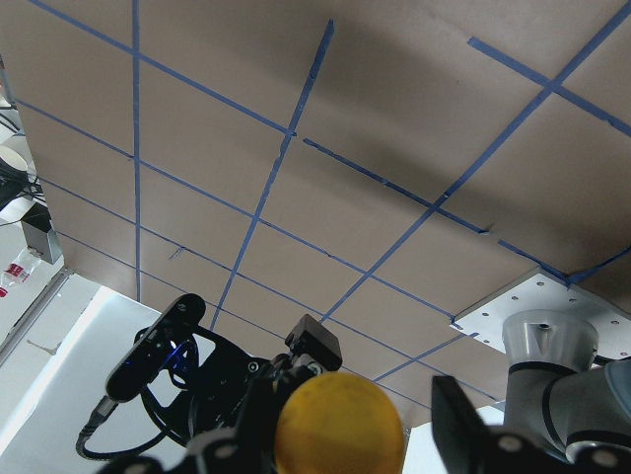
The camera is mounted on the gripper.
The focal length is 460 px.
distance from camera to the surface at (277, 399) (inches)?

The distance from the camera to the surface at (277, 399) is 8.0 inches.

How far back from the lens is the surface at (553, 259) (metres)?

From where the picture was taken, the surface at (553, 259) is about 0.686 metres away.

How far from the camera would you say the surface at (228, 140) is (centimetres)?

The z-distance from the camera to the surface at (228, 140) is 71.5 centimetres.

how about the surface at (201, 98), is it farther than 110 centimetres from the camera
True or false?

False

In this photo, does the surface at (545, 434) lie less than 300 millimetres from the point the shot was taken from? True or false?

False

